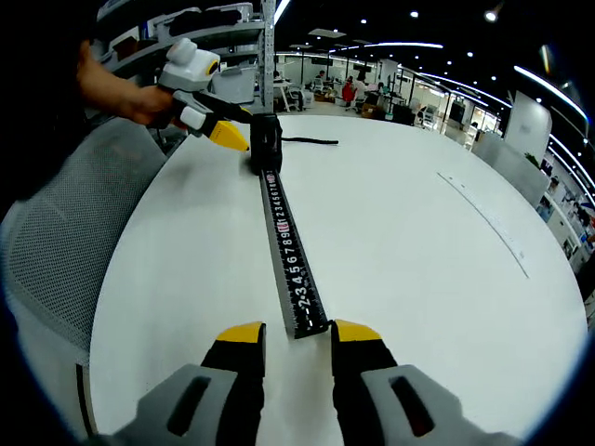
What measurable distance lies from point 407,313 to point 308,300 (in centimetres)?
8.9

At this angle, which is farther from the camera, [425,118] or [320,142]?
[425,118]

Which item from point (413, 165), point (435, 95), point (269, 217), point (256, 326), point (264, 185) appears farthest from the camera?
point (435, 95)

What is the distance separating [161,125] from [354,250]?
0.309 metres

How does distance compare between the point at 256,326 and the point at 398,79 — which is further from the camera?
the point at 398,79

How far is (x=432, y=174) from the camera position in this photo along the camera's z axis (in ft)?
1.115

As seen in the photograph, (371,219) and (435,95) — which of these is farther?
(435,95)

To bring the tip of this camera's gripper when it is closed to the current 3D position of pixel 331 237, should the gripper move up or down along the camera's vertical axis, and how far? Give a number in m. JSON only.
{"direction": "up", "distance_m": 0.055}

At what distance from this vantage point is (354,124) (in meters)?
0.559

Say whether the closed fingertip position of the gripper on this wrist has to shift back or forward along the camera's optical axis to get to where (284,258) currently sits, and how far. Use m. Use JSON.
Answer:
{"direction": "forward", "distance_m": 0.033}

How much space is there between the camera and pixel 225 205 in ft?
0.759

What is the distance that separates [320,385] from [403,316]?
88 mm

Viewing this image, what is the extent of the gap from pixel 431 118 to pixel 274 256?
5969 mm

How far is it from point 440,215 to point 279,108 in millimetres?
4581

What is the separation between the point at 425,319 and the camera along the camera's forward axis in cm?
13.5

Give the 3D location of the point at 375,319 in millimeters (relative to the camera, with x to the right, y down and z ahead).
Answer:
(59, 71, 139)

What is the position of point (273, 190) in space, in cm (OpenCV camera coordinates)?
(-3.3, -4.9, 23.3)

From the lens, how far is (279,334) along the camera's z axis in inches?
5.11

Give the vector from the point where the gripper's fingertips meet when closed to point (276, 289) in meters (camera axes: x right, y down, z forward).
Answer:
(-0.024, -0.013, 0.031)

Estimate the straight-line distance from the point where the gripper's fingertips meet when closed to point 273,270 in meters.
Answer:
0.058

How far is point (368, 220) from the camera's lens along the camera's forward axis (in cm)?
22.2

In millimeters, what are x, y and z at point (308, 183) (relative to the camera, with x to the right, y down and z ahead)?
(10, -66, 272)

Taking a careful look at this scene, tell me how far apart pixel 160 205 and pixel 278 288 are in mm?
214

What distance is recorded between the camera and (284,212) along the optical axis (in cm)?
20.3

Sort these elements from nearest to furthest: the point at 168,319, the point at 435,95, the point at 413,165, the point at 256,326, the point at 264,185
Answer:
the point at 256,326, the point at 168,319, the point at 264,185, the point at 413,165, the point at 435,95

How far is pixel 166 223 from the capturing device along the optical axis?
0.671 ft

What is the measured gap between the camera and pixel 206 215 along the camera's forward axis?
0.217 metres
